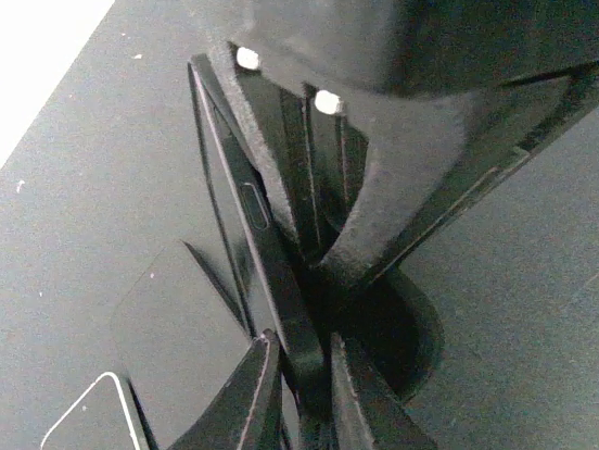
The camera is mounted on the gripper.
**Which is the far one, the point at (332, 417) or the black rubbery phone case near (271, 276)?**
That's the black rubbery phone case near (271, 276).

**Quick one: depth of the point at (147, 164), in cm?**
The depth is 31.7 cm.

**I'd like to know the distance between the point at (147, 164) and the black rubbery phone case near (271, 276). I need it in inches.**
Straight line: 9.9 in.

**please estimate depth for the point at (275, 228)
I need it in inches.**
I'd estimate 4.1 in.

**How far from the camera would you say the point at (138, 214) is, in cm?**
Its depth is about 29.8 cm.

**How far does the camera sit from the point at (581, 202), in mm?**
About 153 mm.

